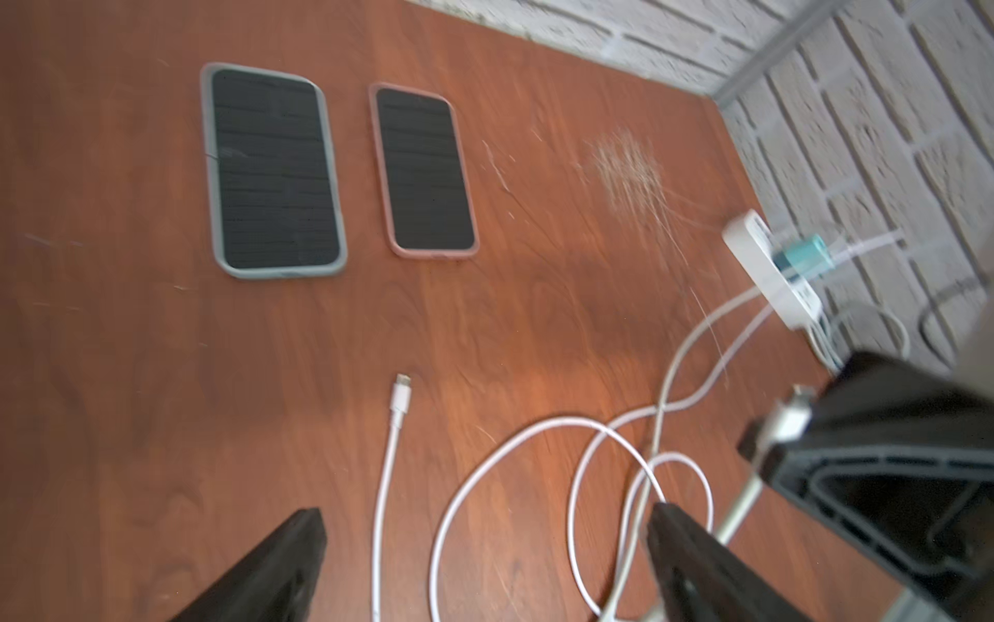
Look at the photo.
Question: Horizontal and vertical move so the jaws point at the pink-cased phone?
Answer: 5.8 cm to the left and 0.6 cm up.

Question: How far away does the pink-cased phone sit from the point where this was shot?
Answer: I'd estimate 27.2 cm.

